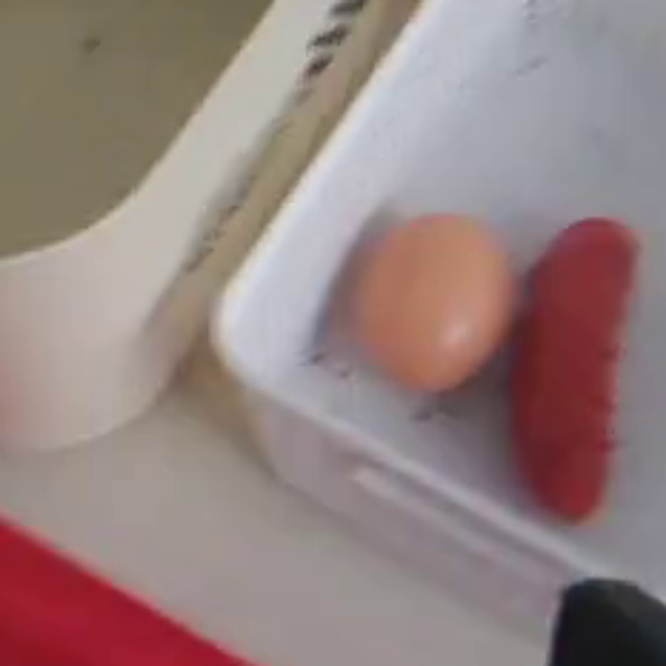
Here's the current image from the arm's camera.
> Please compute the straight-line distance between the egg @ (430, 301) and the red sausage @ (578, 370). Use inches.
About 1.8in apart.
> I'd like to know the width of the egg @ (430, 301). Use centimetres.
About 5.2cm across.
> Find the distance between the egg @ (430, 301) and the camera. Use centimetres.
Approximately 39.6cm.
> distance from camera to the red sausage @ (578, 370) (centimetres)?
39.5cm.
